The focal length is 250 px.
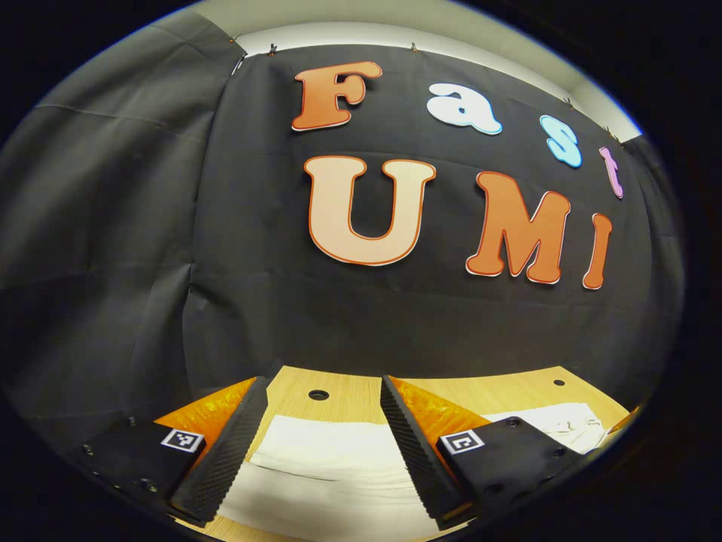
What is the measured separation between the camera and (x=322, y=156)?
55.5cm

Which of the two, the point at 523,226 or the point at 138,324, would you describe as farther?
the point at 523,226

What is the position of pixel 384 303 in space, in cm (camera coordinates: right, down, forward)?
(6.3, 9.6, 62.2)

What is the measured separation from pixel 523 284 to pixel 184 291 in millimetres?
961

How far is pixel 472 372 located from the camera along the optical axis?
67.0cm

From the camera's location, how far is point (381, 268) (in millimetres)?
606

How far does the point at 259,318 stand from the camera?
2.008 ft

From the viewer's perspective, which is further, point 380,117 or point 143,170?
point 380,117

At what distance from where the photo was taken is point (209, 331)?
0.548 m

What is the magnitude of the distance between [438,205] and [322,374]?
614 millimetres

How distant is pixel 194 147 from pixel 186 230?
27.9 centimetres

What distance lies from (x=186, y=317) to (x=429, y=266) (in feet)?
2.172

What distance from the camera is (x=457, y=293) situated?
0.616 metres

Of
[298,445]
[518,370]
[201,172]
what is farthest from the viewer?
[518,370]

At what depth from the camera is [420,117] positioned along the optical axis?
0.529 m

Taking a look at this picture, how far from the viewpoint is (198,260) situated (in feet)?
1.689

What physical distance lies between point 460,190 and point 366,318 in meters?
0.460

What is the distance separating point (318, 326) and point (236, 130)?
2.218 feet

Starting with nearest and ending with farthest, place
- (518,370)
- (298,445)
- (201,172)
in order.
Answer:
(298,445) → (201,172) → (518,370)

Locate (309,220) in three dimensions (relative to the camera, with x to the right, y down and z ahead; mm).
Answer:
(-127, -145, 585)

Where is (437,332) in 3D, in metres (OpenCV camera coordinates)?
(0.220, 0.192, 0.637)

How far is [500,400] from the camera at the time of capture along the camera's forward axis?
520mm

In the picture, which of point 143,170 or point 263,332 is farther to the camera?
point 263,332
